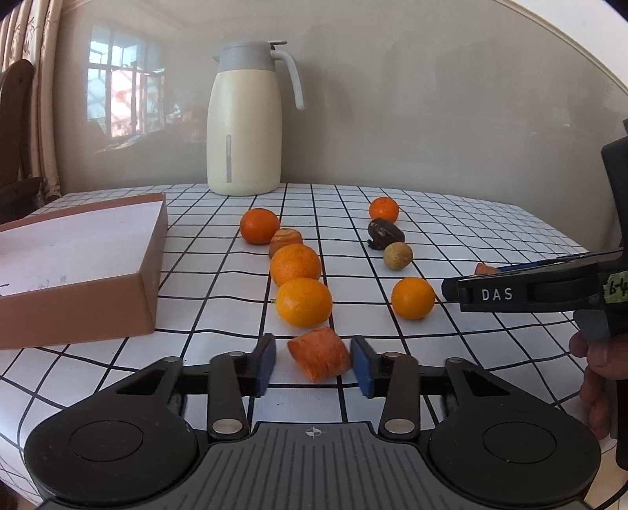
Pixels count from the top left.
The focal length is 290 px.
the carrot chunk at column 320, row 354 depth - 143 mm
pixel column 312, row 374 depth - 144 mm
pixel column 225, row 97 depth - 396 mm
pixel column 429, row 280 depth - 262 mm
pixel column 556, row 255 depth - 342 mm
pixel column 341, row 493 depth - 42 mm
